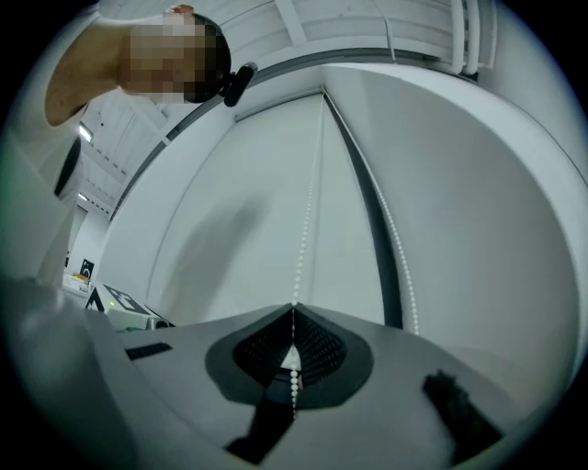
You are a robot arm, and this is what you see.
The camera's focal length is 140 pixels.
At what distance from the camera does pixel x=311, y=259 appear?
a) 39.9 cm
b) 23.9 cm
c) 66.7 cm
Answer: b
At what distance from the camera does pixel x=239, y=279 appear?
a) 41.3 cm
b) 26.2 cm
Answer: b
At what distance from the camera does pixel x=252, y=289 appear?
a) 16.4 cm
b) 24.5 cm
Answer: b
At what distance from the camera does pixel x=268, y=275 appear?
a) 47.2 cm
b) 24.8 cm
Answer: b
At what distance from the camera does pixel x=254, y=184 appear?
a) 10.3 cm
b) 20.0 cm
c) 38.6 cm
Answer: c
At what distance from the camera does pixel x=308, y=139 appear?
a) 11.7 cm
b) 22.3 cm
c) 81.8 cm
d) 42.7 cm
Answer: d
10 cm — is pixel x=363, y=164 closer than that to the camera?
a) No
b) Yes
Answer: a
